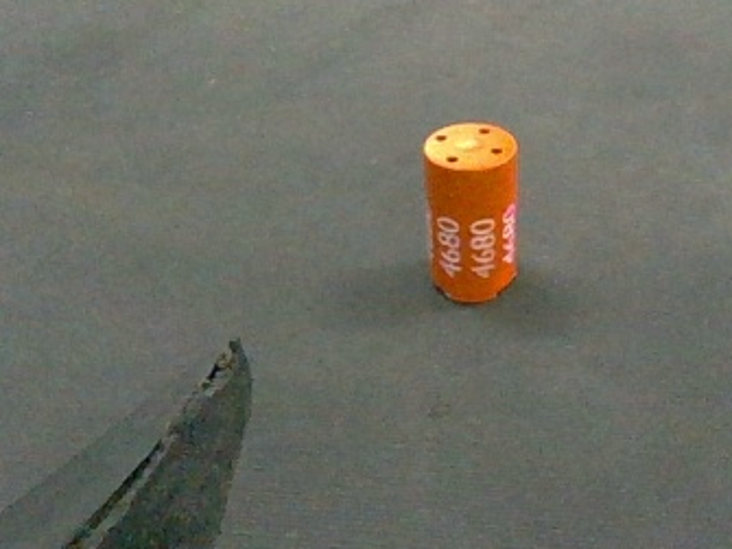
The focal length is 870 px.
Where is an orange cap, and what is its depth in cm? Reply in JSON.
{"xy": [475, 211], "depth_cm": 41.4}
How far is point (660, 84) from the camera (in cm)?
68.3
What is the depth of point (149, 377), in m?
0.400
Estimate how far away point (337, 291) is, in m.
0.452
